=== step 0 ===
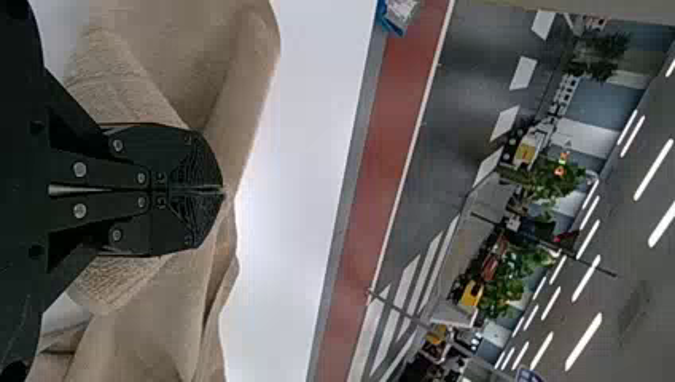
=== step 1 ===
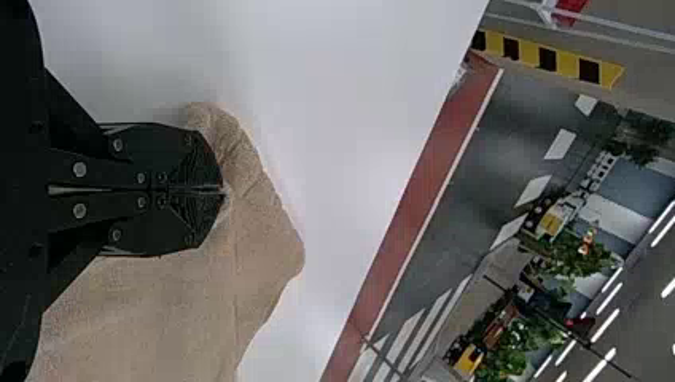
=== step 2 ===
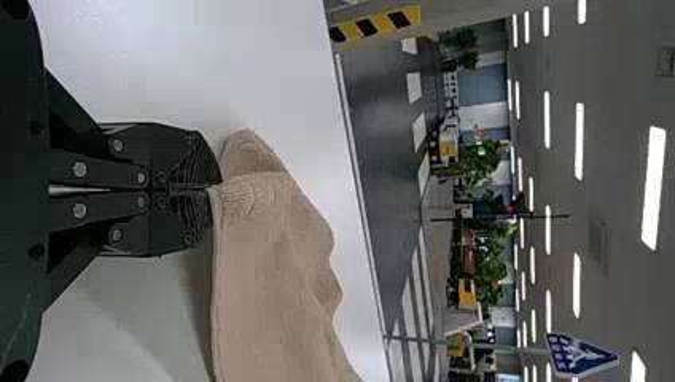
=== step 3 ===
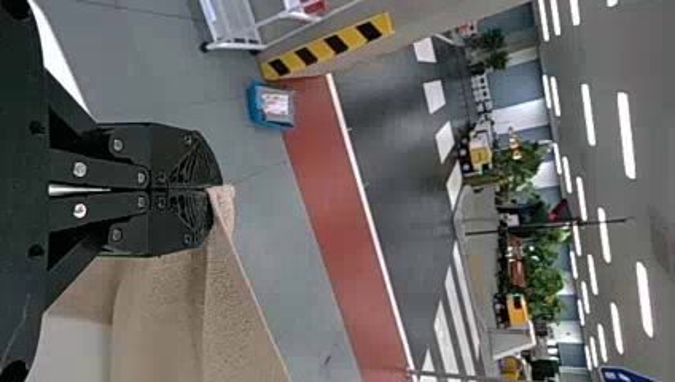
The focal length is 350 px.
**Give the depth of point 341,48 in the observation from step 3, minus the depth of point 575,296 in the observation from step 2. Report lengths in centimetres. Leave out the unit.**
-439

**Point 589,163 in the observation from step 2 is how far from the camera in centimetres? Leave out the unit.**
530

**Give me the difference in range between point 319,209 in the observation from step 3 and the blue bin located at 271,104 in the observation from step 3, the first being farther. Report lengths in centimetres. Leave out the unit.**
46

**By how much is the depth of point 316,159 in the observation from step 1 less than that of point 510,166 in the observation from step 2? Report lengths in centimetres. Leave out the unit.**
1172

